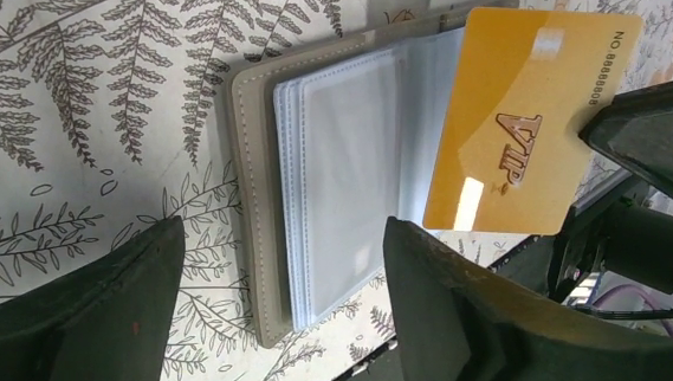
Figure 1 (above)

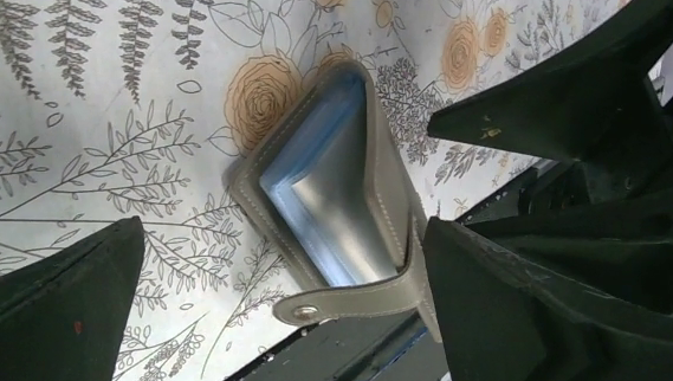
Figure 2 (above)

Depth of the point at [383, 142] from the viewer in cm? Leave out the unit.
20.2
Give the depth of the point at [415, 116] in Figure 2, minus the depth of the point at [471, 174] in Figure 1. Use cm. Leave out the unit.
9.0
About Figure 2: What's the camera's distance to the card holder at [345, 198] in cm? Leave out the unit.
20.9
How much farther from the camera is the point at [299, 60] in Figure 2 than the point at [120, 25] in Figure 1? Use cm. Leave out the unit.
8.6
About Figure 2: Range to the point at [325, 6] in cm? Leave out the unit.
20.7
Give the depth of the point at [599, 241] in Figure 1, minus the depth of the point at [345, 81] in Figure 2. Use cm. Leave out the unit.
23.7
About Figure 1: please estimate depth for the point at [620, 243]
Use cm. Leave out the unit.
44.4
